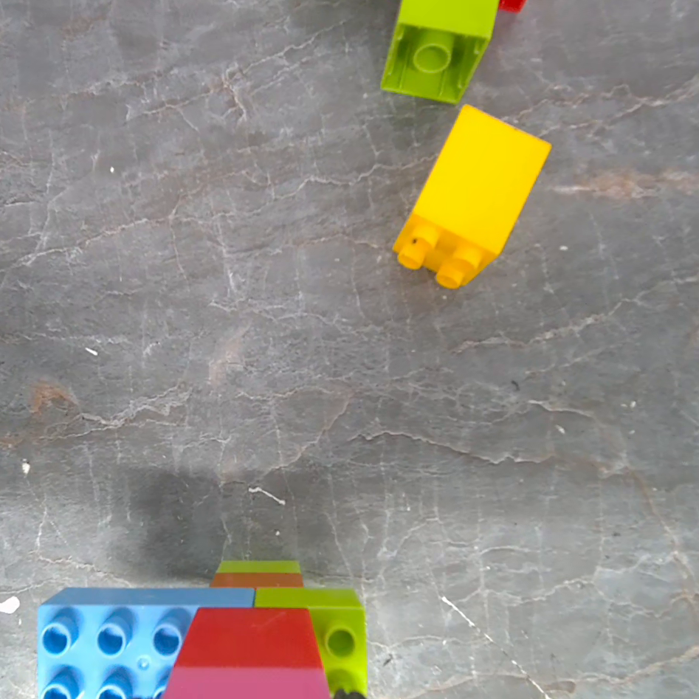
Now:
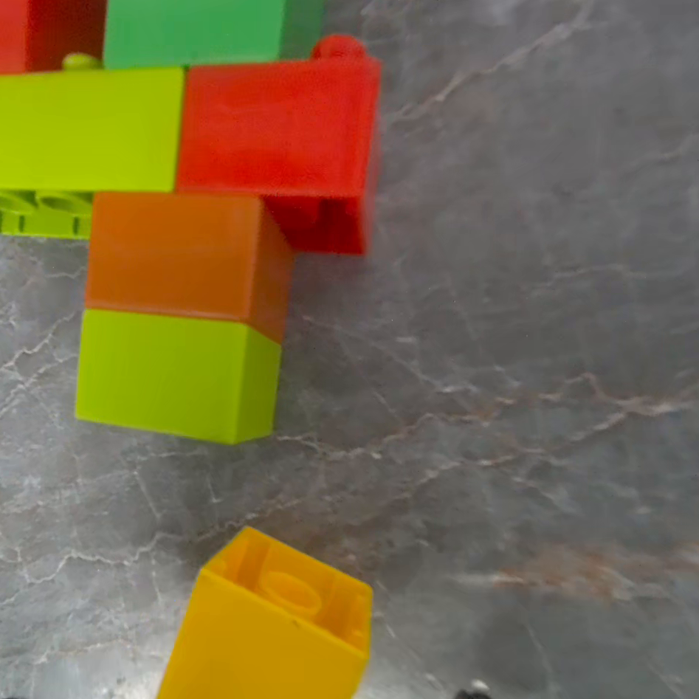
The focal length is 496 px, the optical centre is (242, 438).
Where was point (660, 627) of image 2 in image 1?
[653, 211]
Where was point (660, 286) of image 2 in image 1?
[658, 45]
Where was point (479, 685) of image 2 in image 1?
[563, 248]
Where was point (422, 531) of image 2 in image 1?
hidden
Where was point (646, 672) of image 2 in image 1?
[646, 235]
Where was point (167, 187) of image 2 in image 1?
out of view
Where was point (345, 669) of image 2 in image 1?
[538, 154]
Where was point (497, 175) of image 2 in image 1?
out of view
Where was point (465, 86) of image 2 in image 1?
out of view
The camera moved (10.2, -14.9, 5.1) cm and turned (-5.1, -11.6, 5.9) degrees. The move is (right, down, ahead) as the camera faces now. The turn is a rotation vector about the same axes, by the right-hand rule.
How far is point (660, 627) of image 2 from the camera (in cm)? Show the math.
In image 1: (653, 211)
Lens distortion: small, but non-square pixels can throw off triangulation
Depth ≈ 9.7 cm
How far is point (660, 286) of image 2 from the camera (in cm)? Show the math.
In image 1: (658, 45)
Lens distortion: small, but non-square pixels can throw off triangulation
Depth ≈ 9.3 cm
